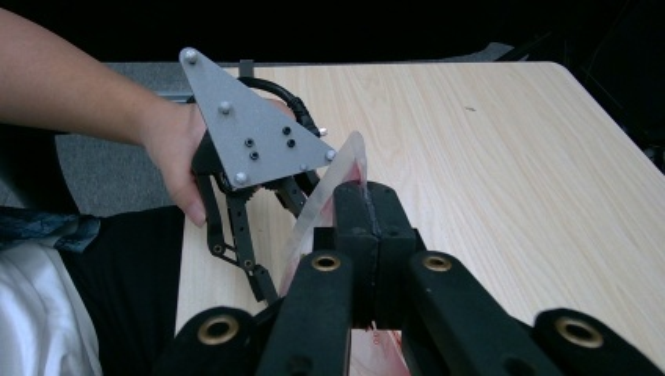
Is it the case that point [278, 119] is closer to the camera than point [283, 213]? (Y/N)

Y.

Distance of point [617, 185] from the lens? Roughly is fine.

0.43 m.

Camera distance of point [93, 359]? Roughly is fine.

0.32 m.

